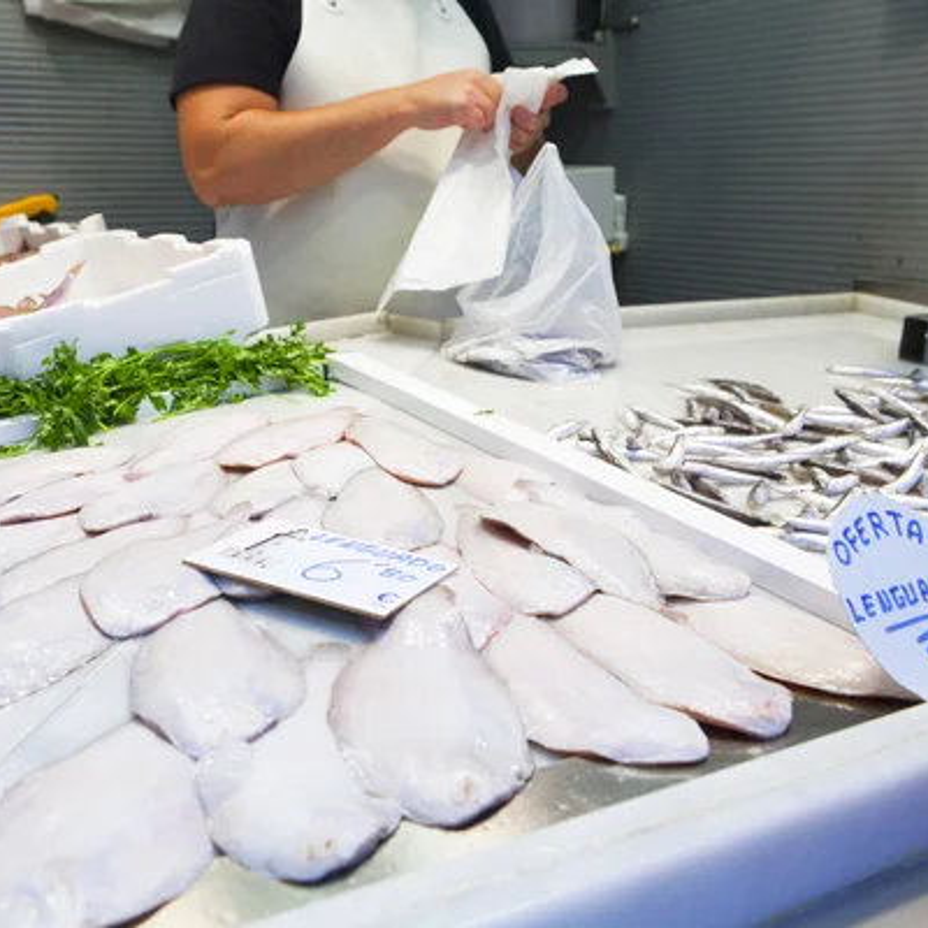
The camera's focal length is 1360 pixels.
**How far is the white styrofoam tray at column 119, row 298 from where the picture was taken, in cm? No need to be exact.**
Around 130 cm

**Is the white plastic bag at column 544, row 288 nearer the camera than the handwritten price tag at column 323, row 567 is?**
No

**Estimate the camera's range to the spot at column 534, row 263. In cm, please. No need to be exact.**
Around 148 cm

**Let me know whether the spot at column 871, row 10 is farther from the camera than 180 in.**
No

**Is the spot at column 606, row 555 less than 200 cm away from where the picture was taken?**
Yes

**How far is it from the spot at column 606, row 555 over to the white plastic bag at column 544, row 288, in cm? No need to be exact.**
Around 62 cm

